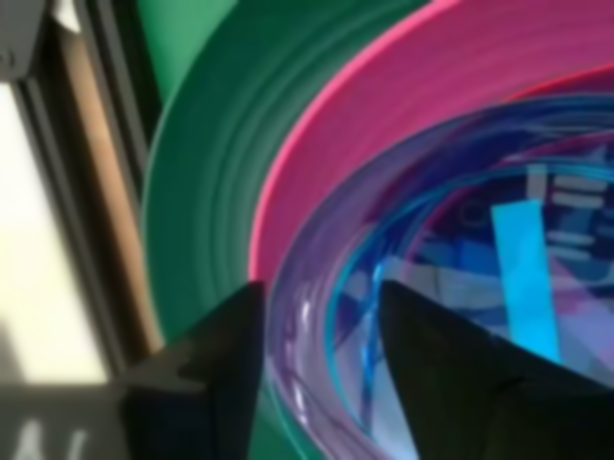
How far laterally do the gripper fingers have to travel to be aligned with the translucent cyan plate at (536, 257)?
Probably 0.064 meters to the right.
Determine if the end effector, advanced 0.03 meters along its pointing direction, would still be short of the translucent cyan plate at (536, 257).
No
